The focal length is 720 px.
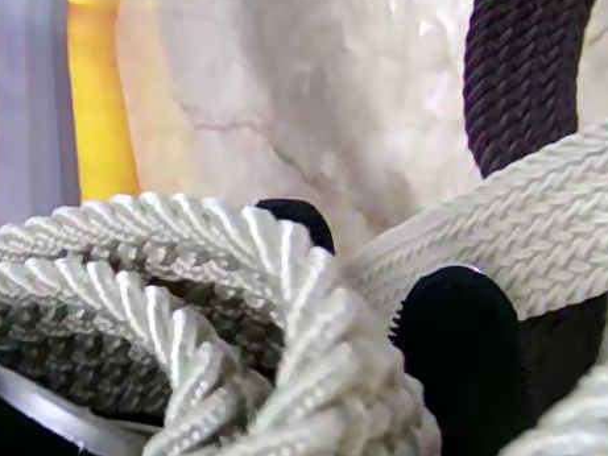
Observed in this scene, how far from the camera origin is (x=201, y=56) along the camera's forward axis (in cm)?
53.9

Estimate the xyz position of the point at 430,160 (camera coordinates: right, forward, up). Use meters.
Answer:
(0.041, 0.282, 0.023)

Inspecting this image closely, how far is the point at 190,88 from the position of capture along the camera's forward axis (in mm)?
566

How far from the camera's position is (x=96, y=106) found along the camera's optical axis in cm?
76.9

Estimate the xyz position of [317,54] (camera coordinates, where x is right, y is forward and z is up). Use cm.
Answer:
(0.3, 36.7, 8.2)

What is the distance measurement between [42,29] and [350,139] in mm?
622

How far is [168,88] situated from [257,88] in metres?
0.213

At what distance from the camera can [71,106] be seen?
75.1 centimetres

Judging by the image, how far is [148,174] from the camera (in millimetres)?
676

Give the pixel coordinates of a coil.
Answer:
(125, 377)

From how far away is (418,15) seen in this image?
294 millimetres

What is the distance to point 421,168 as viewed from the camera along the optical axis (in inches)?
11.27

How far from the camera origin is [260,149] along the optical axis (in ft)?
1.409
